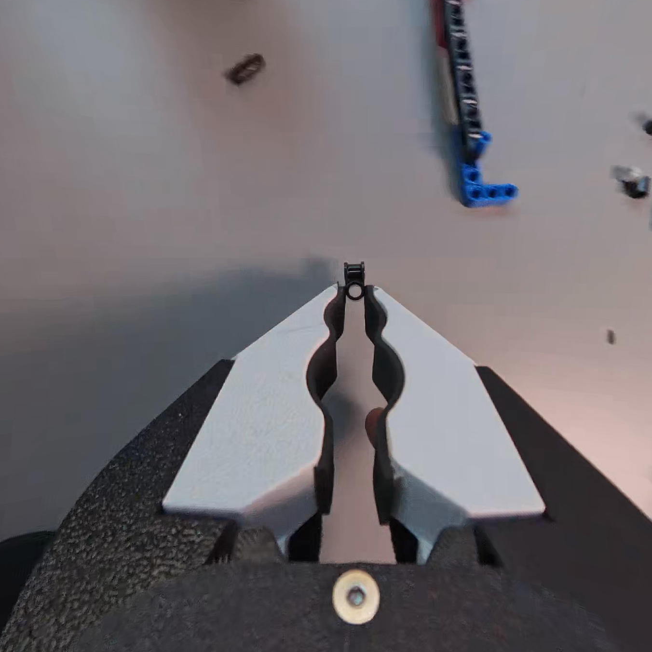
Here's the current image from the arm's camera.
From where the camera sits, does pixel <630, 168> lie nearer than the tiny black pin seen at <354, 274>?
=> nope
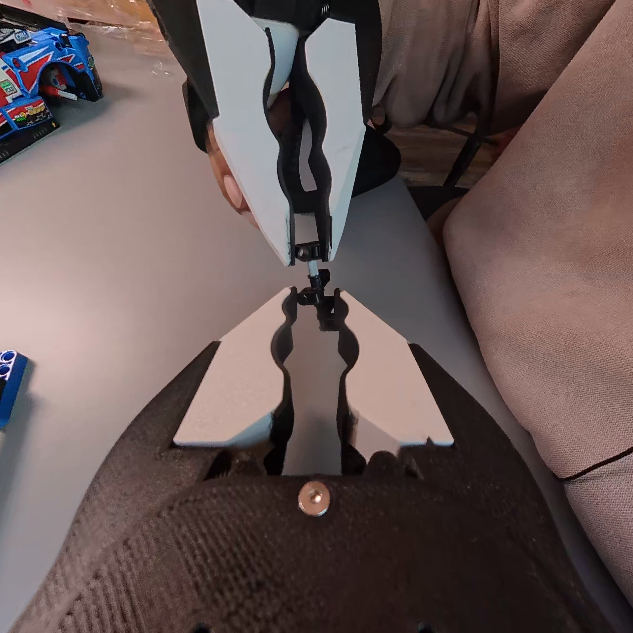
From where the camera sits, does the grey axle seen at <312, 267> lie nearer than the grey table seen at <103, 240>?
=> yep
